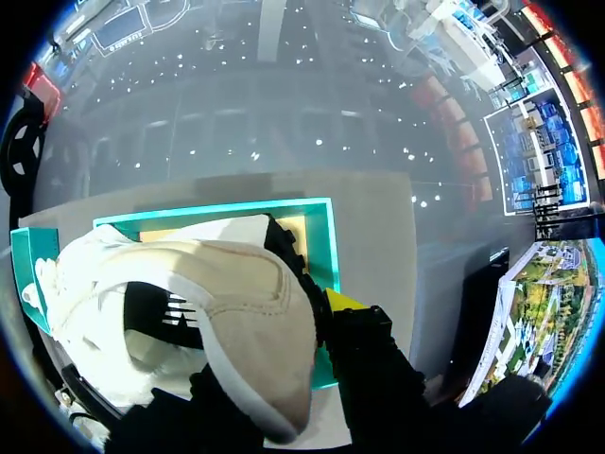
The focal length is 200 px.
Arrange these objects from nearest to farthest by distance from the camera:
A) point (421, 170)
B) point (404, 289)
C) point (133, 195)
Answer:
1. point (133, 195)
2. point (404, 289)
3. point (421, 170)

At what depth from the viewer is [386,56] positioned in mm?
500

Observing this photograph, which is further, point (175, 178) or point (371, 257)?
point (371, 257)

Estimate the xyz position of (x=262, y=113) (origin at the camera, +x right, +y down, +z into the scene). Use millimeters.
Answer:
(-92, -228, 389)

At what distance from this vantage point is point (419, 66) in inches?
21.36

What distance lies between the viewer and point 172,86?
0.344m

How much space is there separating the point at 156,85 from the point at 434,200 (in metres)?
0.832

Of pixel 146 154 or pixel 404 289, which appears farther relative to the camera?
pixel 404 289

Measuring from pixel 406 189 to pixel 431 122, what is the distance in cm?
30.0

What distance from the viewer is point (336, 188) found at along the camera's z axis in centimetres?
41.3

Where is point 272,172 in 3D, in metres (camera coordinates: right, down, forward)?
(-0.063, -0.091, 0.386)

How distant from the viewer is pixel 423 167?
18.81 inches

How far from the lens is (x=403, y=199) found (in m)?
0.450

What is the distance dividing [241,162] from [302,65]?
12.62 inches

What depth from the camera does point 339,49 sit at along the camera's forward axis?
45.4 centimetres

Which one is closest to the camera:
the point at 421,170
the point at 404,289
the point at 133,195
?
the point at 133,195

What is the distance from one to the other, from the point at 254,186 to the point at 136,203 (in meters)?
0.270

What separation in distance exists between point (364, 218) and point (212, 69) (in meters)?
0.532

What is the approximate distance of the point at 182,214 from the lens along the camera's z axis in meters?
0.216

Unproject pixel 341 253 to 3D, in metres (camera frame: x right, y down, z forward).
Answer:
(0.077, 0.071, 0.405)

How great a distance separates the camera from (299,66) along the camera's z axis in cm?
41.7

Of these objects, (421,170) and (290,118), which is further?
(421,170)

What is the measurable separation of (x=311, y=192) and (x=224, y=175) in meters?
0.178
